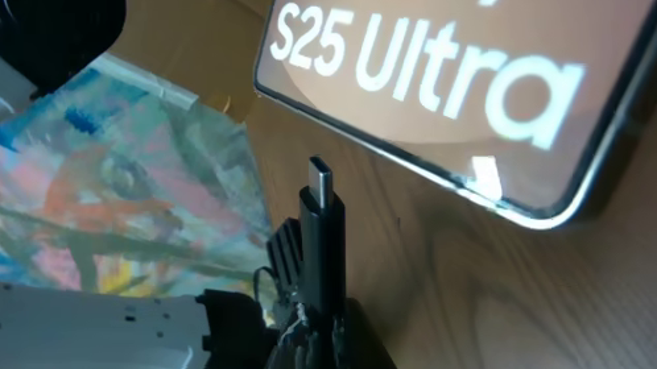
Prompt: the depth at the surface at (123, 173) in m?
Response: about 0.912 m

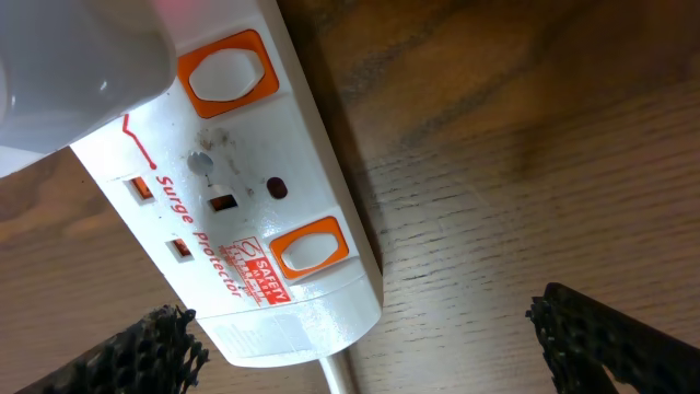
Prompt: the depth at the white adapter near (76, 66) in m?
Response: about 0.055 m

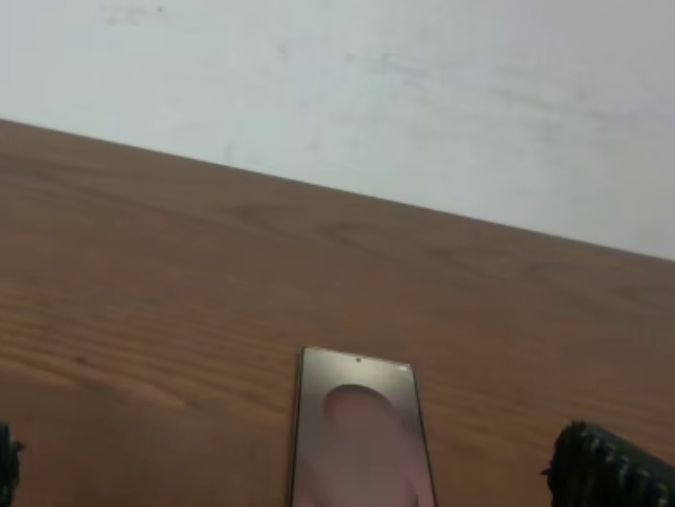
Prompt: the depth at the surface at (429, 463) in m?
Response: about 0.316 m

